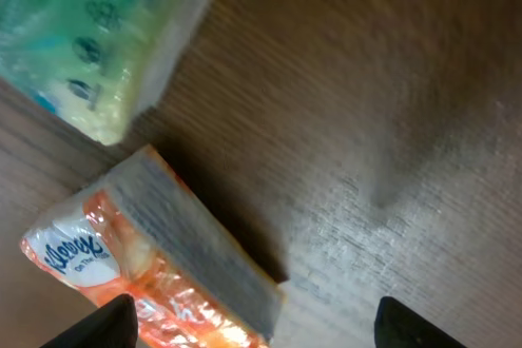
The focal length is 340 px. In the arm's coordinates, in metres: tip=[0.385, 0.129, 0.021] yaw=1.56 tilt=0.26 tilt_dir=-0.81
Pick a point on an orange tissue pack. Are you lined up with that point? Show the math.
Orange tissue pack: pixel (168, 278)
Going straight down, the gripper lands at: (269, 245)
Error right in the image ≈ -0.023 m
Error up in the image ≈ 0.010 m (measured parallel to the ground, though from here the point appears below the landing spot)
Image right, in the arm's axes = (cos(yaw), sin(yaw)) = (cos(1.56), sin(1.56)) = (0.011, 1.000)
Image up, in the arm's axes = (-sin(yaw), cos(yaw)) = (-1.000, 0.011)
Move = error right × image right + error up × image up = -0.023 × (0.011, 1.000) + 0.010 × (-1.000, 0.011) = (-0.010, -0.023) m
Goal = tip + move = (0.385, 0.129) + (-0.010, -0.023) = (0.375, 0.106) m
Distance to move = √((-0.010)² + (-0.023)²) = 0.025 m
Lined up (within 0.02 m)? 0.025 ≥ 0.02, so no
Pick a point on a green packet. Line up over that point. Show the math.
Green packet: pixel (79, 53)
Going straight down, the gripper lands at: (269, 245)
Error right in the image ≈ -0.030 m
Error up in the image ≈ 0.068 m
Image right, in the arm's axes = (cos(yaw), sin(yaw)) = (cos(1.56), sin(1.56)) = (0.011, 1.000)
Image up, in the arm's axes = (-sin(yaw), cos(yaw)) = (-1.000, 0.011)
Move = error right × image right + error up × image up = -0.030 × (0.011, 1.000) + 0.068 × (-1.000, 0.011) = (-0.068, -0.029) m
Goal = tip + move = (0.385, 0.129) + (-0.068, -0.029) = (0.317, 0.100) m
Distance to move = √((-0.068)² + (-0.029)²) = 0.074 m
Lined up to begin with (within 0.02 m)? 0.074 ≥ 0.02, so no
